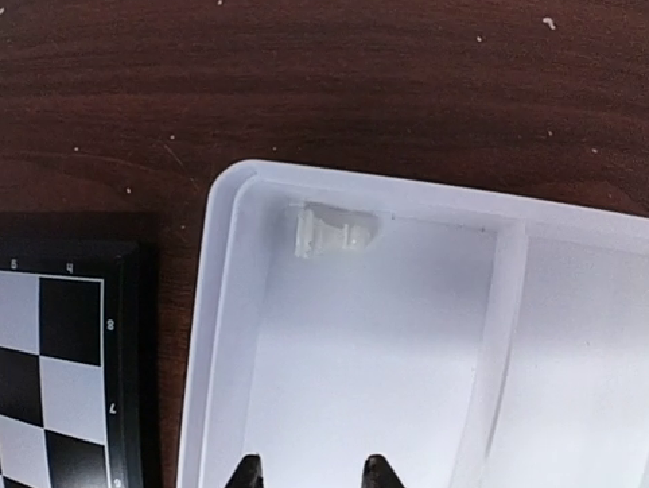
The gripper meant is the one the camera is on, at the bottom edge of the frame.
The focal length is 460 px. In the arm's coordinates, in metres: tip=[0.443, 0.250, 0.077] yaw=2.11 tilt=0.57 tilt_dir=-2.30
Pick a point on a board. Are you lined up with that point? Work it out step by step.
Board: pixel (4, 452)
Spot straight below the gripper: (345, 412)
Error right in the image ~ -0.150 m
Error up in the image ~ -0.033 m
Image right, in the arm's axes = (cos(yaw), sin(yaw)) = (cos(2.11), sin(2.11)) = (-0.513, 0.858)
Image up, in the arm's axes = (-sin(yaw), cos(yaw)) = (-0.858, -0.513)
Move = error right * image right + error up * image up = -0.150 * (-0.513, 0.858) + (-0.033) * (-0.858, -0.513) = (0.105, -0.112) m
Goal = tip + move = (0.443, 0.250) + (0.105, -0.112) = (0.548, 0.138) m
Length of the move = sqrt(0.105**2 + (-0.112)**2) = 0.154 m
Lined up (within 0.02 m)? 0.154 >= 0.02, so no
